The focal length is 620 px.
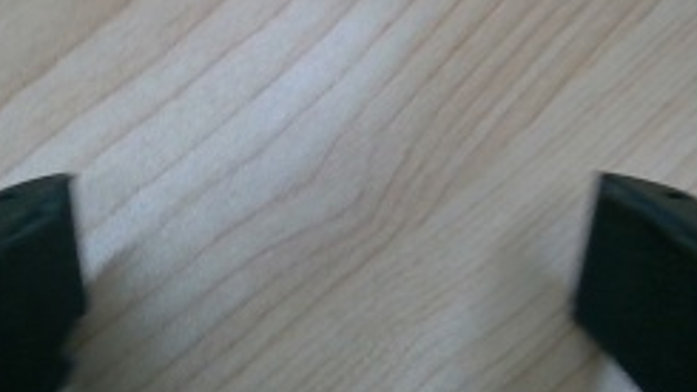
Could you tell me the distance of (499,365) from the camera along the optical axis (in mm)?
98

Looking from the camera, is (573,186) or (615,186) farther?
(573,186)

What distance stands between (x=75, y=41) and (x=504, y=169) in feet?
0.278

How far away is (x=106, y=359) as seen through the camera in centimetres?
9.2

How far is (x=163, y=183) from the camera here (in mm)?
106

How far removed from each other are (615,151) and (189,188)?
0.254 feet

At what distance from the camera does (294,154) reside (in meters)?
0.111

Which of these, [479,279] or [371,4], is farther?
[371,4]

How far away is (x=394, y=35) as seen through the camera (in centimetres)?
12.4

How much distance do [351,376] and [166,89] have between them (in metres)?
0.062

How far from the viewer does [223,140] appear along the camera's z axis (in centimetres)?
11.1

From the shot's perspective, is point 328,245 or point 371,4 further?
point 371,4

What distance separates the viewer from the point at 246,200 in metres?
0.106

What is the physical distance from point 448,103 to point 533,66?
19mm

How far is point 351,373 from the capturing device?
0.095 meters

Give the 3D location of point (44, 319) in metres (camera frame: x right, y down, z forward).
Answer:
(-0.038, 0.015, 0.073)

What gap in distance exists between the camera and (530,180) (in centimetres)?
11.3

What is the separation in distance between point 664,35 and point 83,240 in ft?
0.388

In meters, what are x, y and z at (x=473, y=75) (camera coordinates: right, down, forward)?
(0.024, -0.023, 0.122)

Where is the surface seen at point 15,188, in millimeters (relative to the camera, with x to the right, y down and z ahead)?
(-46, -1, 82)

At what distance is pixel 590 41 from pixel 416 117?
0.132 feet
